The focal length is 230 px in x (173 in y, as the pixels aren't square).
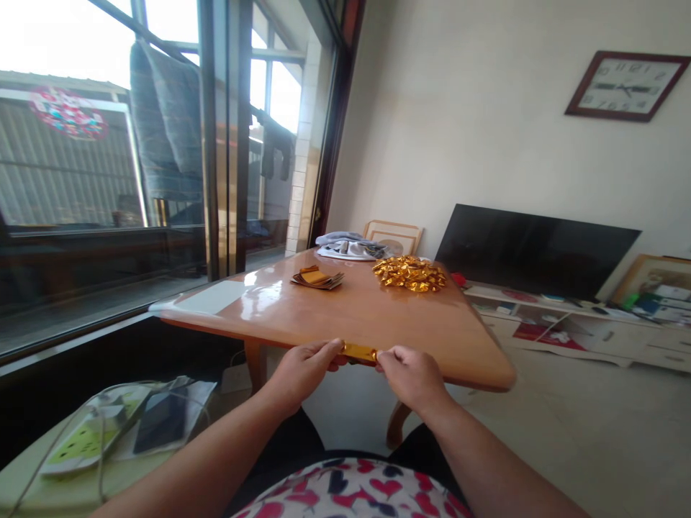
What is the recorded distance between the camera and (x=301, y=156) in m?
1.736

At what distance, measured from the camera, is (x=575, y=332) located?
1.620 metres

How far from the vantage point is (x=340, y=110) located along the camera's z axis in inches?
61.46

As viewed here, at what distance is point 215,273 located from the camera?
1.162 metres

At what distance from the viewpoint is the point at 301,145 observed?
67.60 inches

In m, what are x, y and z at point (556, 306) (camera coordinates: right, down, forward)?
(1.576, 0.468, 1.525)

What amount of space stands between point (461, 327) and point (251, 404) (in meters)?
0.518

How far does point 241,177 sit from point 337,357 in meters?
0.949

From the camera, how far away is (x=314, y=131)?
1665 millimetres

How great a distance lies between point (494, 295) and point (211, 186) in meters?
1.916

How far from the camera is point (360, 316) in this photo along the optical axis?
1.936 feet

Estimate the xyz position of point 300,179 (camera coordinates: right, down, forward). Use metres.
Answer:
(-0.336, -0.807, 1.856)

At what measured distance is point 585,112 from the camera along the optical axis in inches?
52.29

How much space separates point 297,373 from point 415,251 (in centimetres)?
181.1

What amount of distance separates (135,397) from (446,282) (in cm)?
106.1

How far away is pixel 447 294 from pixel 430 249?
112.0cm

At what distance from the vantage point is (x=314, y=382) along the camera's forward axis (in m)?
0.293

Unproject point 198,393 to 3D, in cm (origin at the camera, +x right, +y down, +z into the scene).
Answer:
(-38.9, 48.1, 64.8)
